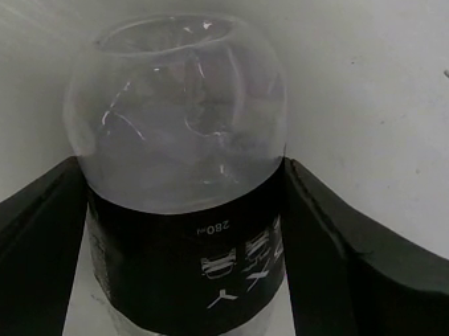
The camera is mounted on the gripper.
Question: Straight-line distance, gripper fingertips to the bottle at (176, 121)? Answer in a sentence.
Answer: Distance from the claw tips to the bottle at (176, 121) is estimated at 2.3 cm.

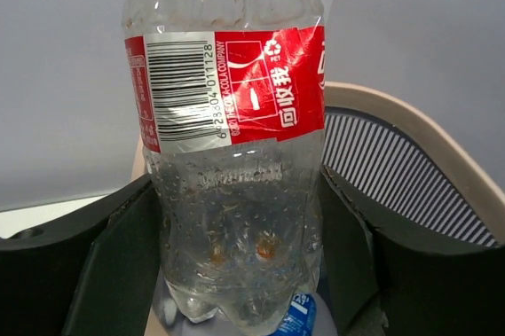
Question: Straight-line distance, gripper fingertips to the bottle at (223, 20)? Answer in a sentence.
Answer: Distance from the claw tips to the bottle at (223, 20) is estimated at 6.5 cm.

